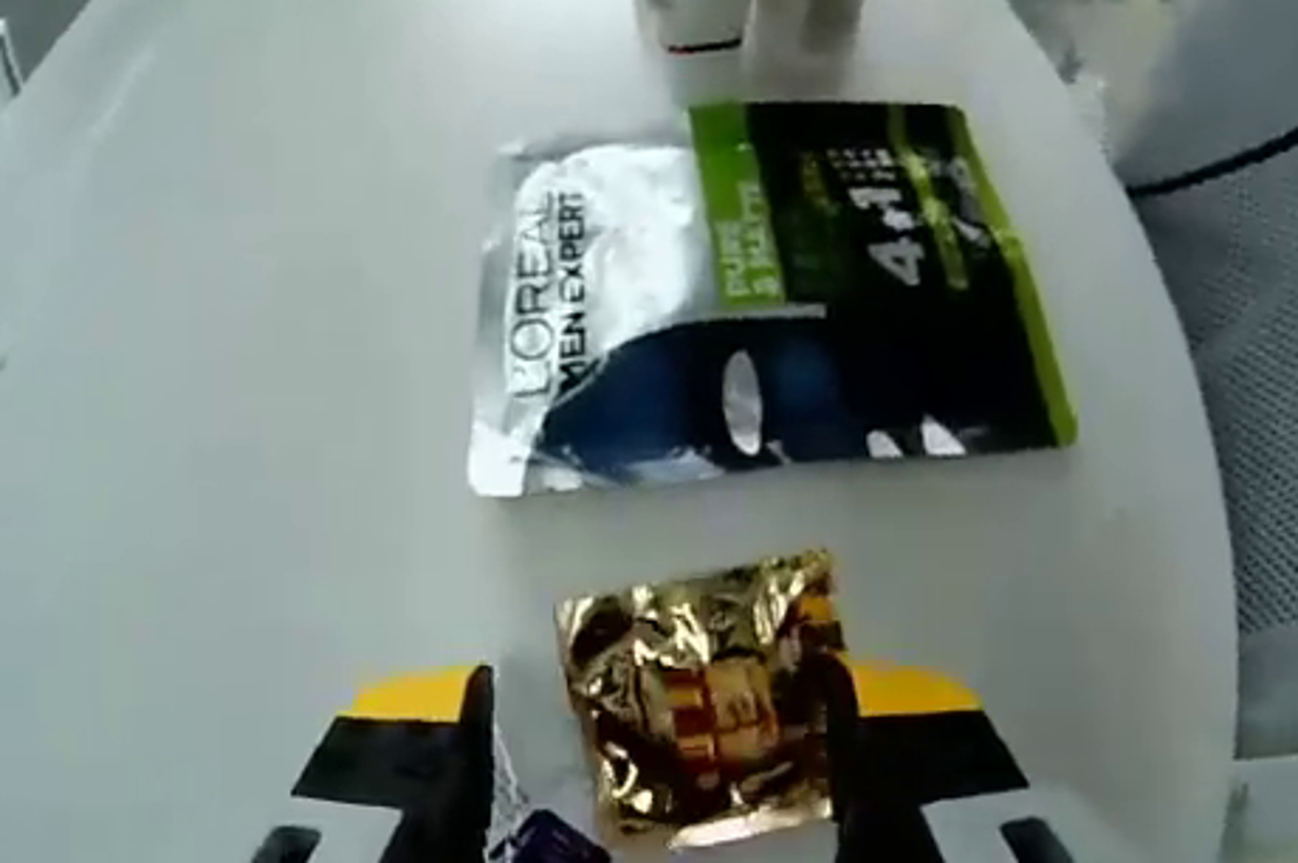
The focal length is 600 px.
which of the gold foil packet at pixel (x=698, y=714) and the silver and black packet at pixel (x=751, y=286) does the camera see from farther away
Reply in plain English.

The silver and black packet is the more distant one.

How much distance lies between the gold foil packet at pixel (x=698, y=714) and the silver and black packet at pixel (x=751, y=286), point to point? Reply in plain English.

Roughly 4.1in in a straight line.

